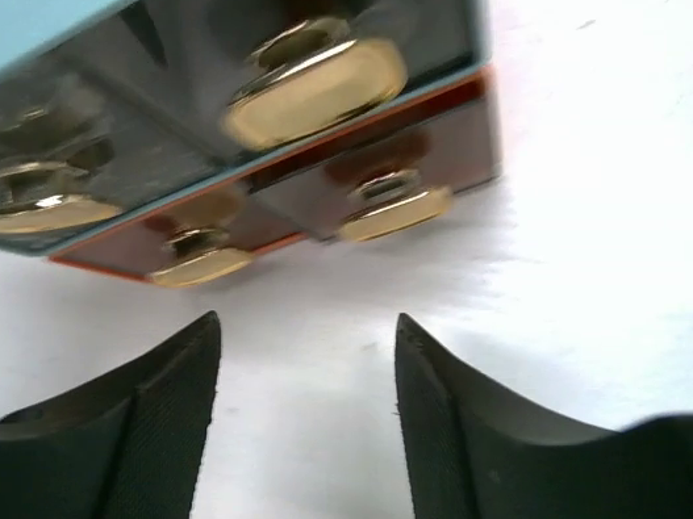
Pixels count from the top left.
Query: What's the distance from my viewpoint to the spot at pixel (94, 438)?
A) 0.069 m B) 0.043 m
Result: A
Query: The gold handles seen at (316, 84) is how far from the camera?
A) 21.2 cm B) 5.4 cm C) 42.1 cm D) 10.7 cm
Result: D
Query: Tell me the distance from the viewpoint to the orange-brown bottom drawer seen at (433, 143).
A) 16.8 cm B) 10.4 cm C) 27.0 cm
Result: A
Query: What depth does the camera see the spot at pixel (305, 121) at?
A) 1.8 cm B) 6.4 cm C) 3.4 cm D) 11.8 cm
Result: D
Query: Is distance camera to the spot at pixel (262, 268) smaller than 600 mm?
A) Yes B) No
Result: A
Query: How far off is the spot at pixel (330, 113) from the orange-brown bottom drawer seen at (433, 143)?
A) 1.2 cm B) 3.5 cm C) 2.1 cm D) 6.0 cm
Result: D
